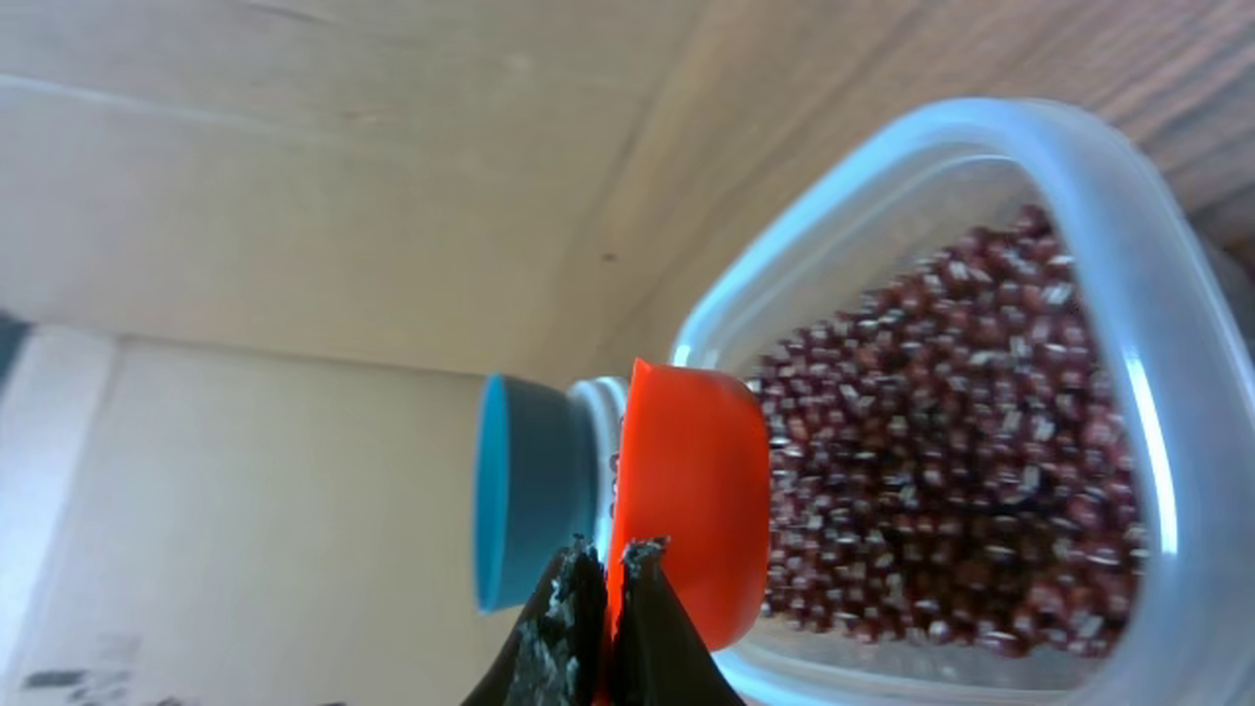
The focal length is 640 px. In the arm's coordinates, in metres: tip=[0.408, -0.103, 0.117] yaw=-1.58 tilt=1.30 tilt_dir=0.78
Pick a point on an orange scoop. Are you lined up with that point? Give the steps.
Orange scoop: pixel (691, 501)
Going straight down, the gripper lands at: (1068, 578)
Gap right in the picture ≈ -0.011 m
Gap up in the picture ≈ 0.013 m
Picture right, in the arm's axes = (cos(yaw), sin(yaw)) = (cos(-1.58), sin(-1.58)) = (-0.009, -1.000)
Picture up, in the arm's axes = (-sin(yaw), cos(yaw)) = (1.000, -0.009)
Move = gap right × picture right + gap up × picture up = -0.011 × (-0.009, -1.000) + 0.013 × (1.000, -0.009) = (0.013, 0.011) m
Goal = tip + move = (0.408, -0.103) + (0.013, 0.011) = (0.421, -0.092) m
Length of the move = √(0.013² + 0.011²) = 0.017 m
Lined up (within 0.02 m)? 0.017 < 0.02, so yes
